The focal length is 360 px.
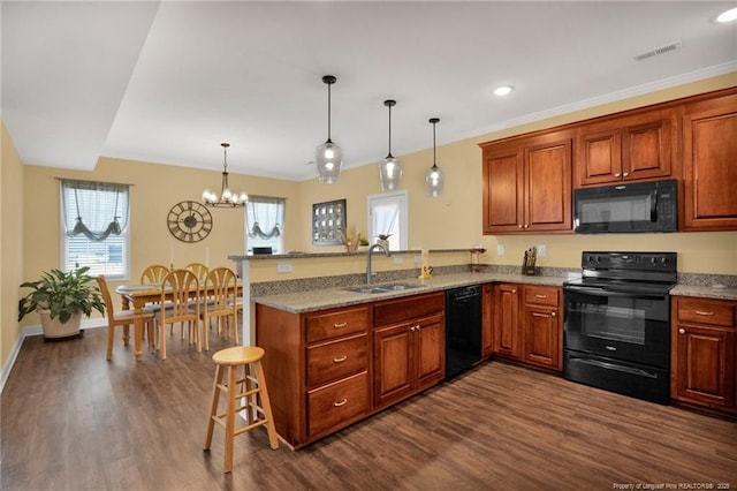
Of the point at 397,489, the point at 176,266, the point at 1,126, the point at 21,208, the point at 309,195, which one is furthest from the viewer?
the point at 309,195

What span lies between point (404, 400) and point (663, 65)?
3.40 m

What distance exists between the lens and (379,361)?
100 inches

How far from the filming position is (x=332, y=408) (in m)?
2.28

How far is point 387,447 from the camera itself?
218 centimetres

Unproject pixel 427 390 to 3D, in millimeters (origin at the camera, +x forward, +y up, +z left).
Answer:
(3016, -1223, -502)

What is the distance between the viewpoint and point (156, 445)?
2.22 metres

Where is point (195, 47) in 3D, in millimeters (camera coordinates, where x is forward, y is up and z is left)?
(2523, 1399, 1227)

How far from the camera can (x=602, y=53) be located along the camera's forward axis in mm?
2688

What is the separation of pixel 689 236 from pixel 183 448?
4181 mm

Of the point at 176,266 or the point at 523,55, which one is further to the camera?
the point at 176,266

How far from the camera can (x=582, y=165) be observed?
334 cm

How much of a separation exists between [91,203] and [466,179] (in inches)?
216

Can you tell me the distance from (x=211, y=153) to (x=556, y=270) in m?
5.10

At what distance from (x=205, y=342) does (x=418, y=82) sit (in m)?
3.81

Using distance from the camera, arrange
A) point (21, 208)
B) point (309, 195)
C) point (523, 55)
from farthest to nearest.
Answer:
point (309, 195) > point (21, 208) > point (523, 55)

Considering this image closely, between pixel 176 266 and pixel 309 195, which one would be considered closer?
pixel 176 266

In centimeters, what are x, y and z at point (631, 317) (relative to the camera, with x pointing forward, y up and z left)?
(287, -58, -212)

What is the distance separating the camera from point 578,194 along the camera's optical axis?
3.34 m

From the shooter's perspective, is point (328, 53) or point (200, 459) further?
point (328, 53)

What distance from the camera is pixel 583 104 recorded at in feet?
11.8

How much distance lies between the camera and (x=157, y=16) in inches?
85.4

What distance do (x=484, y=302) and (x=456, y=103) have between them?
6.76ft
